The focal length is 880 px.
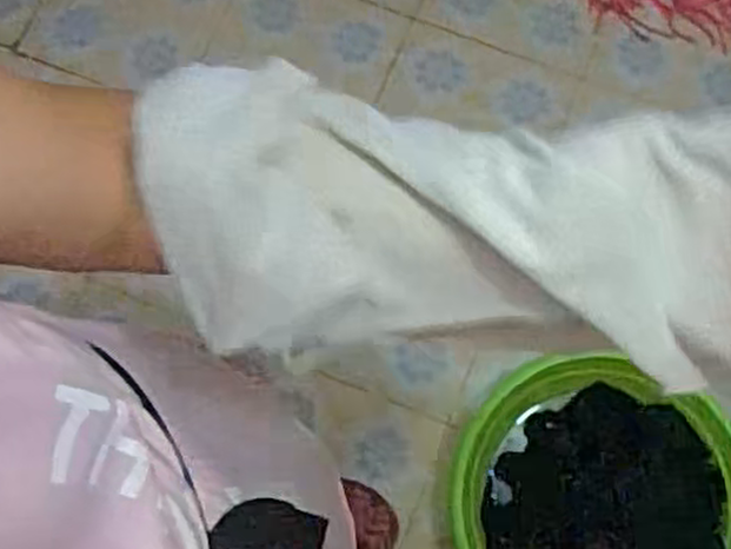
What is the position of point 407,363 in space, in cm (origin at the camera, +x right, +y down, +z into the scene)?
(6.7, 13.4, 133.7)

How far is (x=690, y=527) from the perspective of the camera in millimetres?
1161

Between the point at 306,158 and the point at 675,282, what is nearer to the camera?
the point at 675,282

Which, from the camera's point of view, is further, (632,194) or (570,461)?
(570,461)

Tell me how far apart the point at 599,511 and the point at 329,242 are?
37.94 inches

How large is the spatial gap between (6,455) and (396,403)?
3.559 feet

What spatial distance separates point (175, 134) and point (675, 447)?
39.17 inches

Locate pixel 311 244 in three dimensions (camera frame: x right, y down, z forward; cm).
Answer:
(-2.2, -1.3, 38.1)

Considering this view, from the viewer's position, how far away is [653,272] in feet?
1.109

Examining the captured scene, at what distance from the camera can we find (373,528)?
123.3 cm

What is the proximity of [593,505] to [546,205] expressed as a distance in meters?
0.966

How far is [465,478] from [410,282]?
0.957 metres

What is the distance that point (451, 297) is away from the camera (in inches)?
15.34

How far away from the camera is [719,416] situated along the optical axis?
3.860 ft

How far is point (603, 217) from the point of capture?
0.345 metres

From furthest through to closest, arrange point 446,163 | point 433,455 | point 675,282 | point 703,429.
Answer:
point 433,455
point 703,429
point 446,163
point 675,282

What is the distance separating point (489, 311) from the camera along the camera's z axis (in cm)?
39.3

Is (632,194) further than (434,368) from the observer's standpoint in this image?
No

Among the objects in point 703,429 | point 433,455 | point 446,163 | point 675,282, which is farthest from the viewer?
point 433,455

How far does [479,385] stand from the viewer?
51.17 inches

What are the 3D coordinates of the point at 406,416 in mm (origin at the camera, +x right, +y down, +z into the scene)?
(65, 212, 1332)

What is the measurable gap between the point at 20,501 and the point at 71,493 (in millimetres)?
27

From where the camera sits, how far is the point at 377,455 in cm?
133.5
